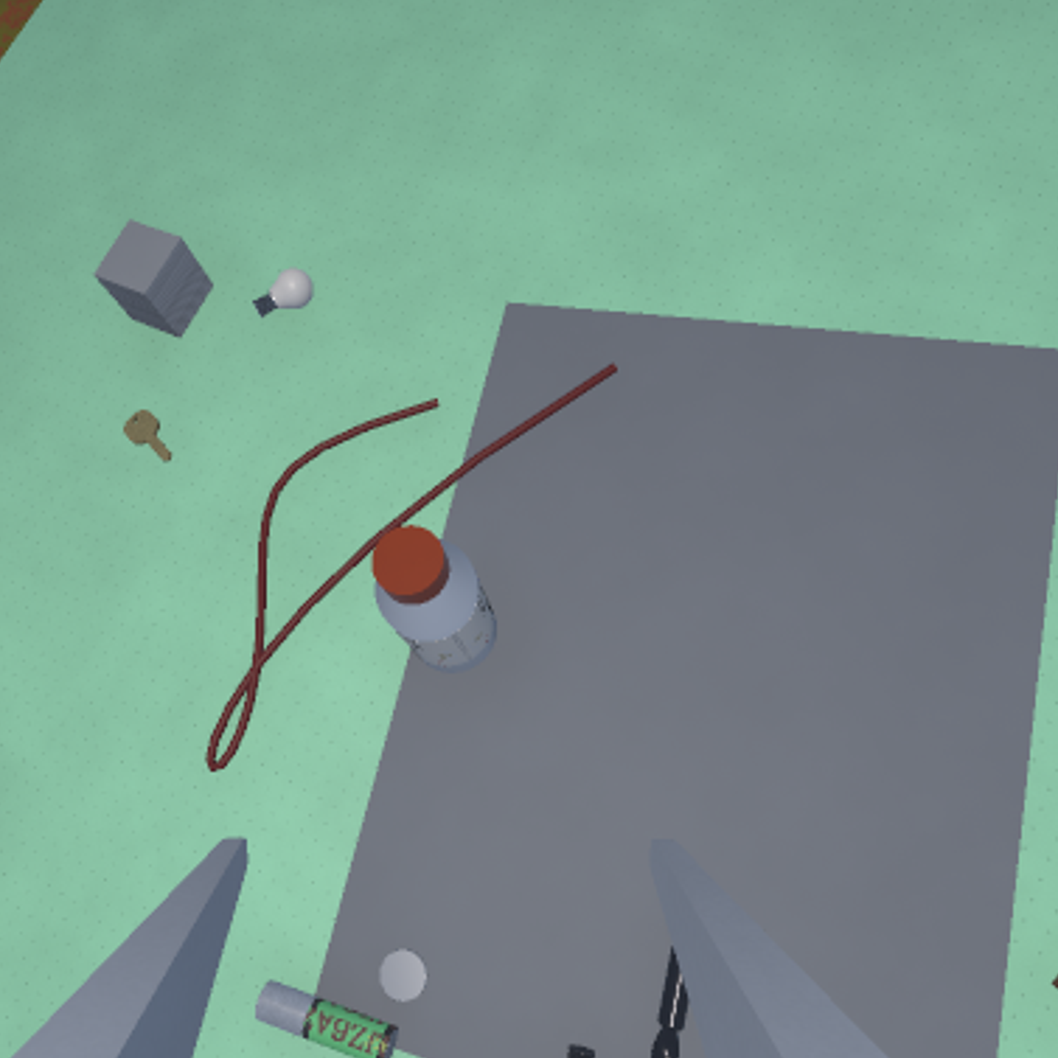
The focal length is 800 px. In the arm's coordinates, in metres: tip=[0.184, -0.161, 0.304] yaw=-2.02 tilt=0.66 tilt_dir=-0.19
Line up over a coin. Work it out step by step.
Coin: pixel (402, 975)
Going straight down, the gripper lands at: (564, 863)
Gap right in the picture ≈ -0.078 m
Gap up in the picture ≈ -0.051 m
Picture right, in the arm's axes = (cos(yaw), sin(yaw)) = (cos(-2.02), sin(-2.02)) = (-0.434, -0.901)
Picture up, in the arm's axes = (-sin(yaw), cos(yaw)) = (0.901, -0.434)
Move = gap right × picture right + gap up × picture up = -0.078 × (-0.434, -0.901) + (-0.051) × (0.901, -0.434) = (-0.012, 0.092) m
Goal = tip + move = (0.184, -0.161) + (-0.012, 0.092) = (0.172, -0.069) m
Distance to move = √((-0.012)² + 0.092²) = 0.093 m
Lined up already (within 0.02 m)? 0.093 ≥ 0.02, so no
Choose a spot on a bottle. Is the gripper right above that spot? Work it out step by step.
Bottle: pixel (433, 599)
Going straight down, the gripper lands at: (564, 863)
Gap right in the picture ≈ -0.045 m
Gap up in the picture ≈ 0.105 m
Picture right, in the arm's axes = (cos(yaw), sin(yaw)) = (cos(-2.02), sin(-2.02)) = (-0.434, -0.901)
Picture up, in the arm's axes = (-sin(yaw), cos(yaw)) = (0.901, -0.434)
Move = gap right × picture right + gap up × picture up = -0.045 × (-0.434, -0.901) + 0.105 × (0.901, -0.434) = (0.114, -0.005) m
Goal = tip + move = (0.184, -0.161) + (0.114, -0.005) = (0.298, -0.166) m
Distance to move = √(0.114² + (-0.005)²) = 0.114 m
Lined up (within 0.02 m)? 0.114 ≥ 0.02, so no
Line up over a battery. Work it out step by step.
Battery: pixel (326, 1022)
Going straight down, the gripper lands at: (564, 863)
Gap right in the picture ≈ -0.108 m
Gap up in the picture ≈ -0.070 m
Picture right, in the arm's axes = (cos(yaw), sin(yaw)) = (cos(-2.02), sin(-2.02)) = (-0.434, -0.901)
Picture up, in the arm's axes = (-sin(yaw), cos(yaw)) = (0.901, -0.434)
Move = gap right × picture right + gap up × picture up = -0.108 × (-0.434, -0.901) + (-0.070) × (0.901, -0.434) = (-0.016, 0.128) m
Goal = tip + move = (0.184, -0.161) + (-0.016, 0.128) = (0.168, -0.033) m
Distance to move = √((-0.016)² + 0.128²) = 0.129 m
Lined up already (within 0.02 m)? 0.129 ≥ 0.02, so no
